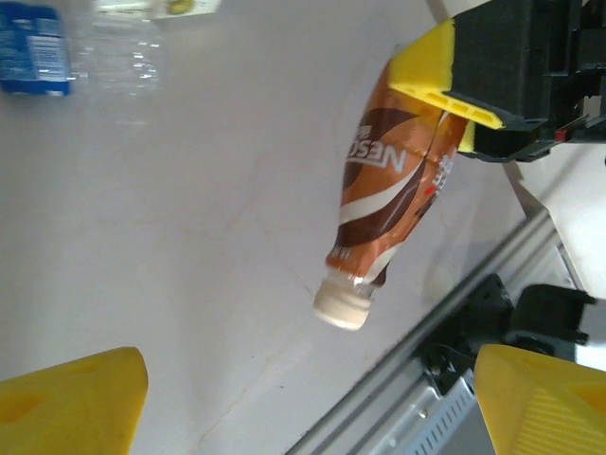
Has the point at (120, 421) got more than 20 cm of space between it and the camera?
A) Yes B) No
B) No
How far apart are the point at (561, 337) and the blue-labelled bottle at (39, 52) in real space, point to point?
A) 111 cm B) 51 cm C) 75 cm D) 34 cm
B) 51 cm
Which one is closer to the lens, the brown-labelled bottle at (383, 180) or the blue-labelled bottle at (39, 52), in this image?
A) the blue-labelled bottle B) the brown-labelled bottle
B) the brown-labelled bottle
